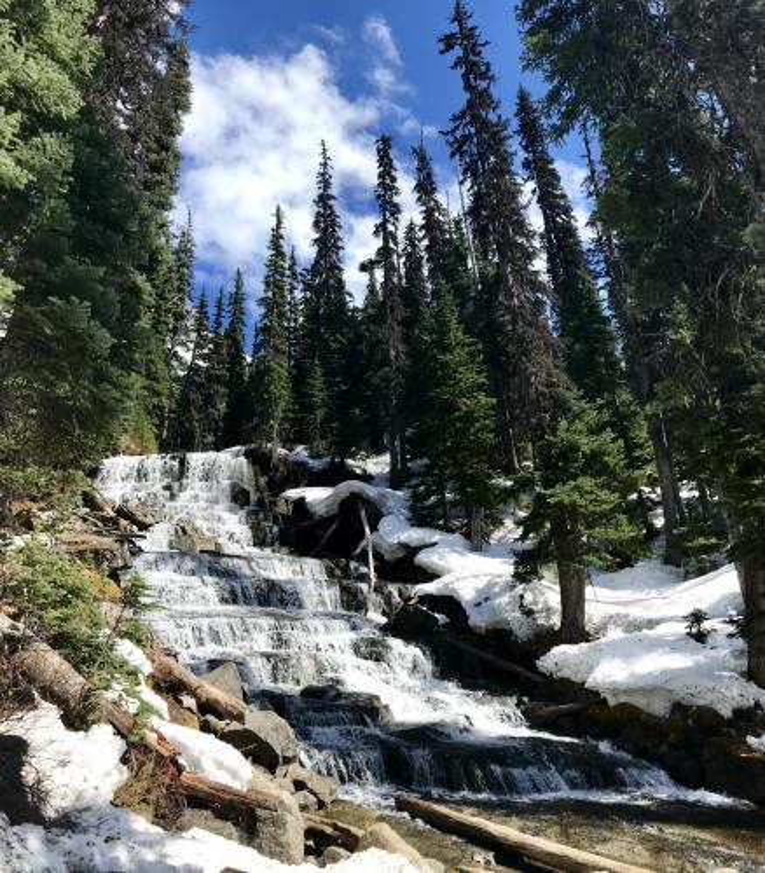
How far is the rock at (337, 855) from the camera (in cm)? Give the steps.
Edge pixels: (322, 863), (350, 853)
True size ~ 34.8 cm
Apparent size = sqrt((350 - 322)**2 + (863 - 853)**2) = 30 px
Focal length ~ 670 px
Distance from the camera = focal length * true size / apparent size = 670 * 34.8 / 30 = 777.2 cm
